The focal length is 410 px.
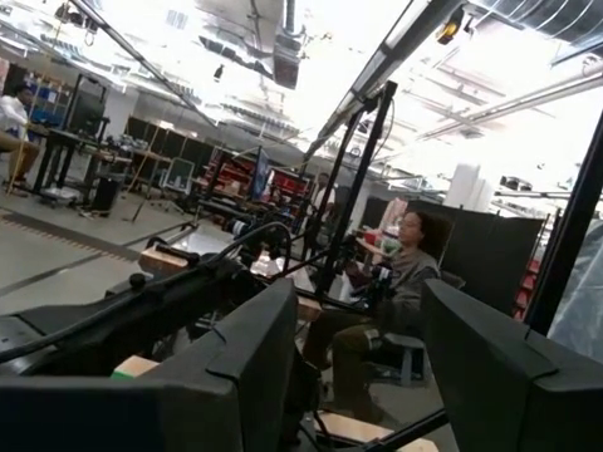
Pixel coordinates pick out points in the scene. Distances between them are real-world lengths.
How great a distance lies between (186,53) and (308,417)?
5939 millimetres

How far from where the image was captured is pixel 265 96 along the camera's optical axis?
5.760 metres

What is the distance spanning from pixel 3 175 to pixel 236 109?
3242 mm

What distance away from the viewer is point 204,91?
19.138ft

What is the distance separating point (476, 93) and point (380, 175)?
1700 millimetres

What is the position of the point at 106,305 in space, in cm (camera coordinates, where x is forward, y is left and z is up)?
(31.2, 14.6, -6.0)

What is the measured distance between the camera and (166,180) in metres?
5.800

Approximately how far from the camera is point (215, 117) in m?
5.867

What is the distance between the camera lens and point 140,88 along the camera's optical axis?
5.845m

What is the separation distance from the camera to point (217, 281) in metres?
0.388

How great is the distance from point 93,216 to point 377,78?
405.2 centimetres

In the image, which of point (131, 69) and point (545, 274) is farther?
point (131, 69)

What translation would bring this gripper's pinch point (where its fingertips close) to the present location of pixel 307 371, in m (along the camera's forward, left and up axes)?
(0.543, 0.007, -0.213)

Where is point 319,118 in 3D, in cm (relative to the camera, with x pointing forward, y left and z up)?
(578.3, -26.6, 152.4)

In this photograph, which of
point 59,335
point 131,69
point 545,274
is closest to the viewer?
point 59,335

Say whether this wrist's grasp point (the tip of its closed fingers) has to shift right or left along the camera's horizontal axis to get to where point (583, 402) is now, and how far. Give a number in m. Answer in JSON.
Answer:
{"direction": "right", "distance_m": 0.018}

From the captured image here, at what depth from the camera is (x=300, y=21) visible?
4173mm

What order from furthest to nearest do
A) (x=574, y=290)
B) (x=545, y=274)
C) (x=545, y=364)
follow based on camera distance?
(x=574, y=290) → (x=545, y=274) → (x=545, y=364)

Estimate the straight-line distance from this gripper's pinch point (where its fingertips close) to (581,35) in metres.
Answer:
3.008

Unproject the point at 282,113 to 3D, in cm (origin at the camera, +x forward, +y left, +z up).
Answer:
(580.0, 26.7, 159.1)

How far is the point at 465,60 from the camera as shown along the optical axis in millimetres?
4022

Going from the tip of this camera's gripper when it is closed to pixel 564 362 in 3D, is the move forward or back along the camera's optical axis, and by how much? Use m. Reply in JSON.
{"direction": "back", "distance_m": 0.047}

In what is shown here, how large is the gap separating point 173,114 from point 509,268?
4.813 metres

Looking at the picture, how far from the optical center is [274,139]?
5857 millimetres

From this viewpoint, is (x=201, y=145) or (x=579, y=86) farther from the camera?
(x=201, y=145)

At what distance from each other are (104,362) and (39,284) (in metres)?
3.334

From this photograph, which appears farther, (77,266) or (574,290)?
(77,266)
